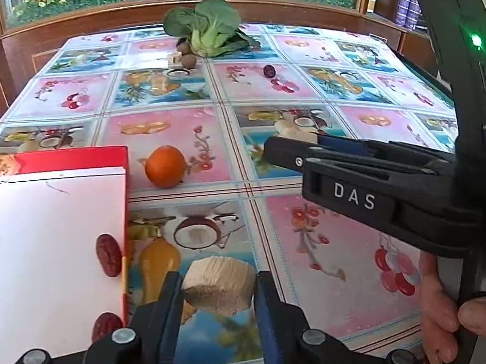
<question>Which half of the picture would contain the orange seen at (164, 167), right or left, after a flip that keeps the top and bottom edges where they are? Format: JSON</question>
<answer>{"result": "right"}</answer>
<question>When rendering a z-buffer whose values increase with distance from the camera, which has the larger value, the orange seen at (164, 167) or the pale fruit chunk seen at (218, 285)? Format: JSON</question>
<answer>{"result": "the orange"}</answer>
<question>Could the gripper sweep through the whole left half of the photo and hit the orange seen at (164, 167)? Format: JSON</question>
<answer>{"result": "yes"}</answer>
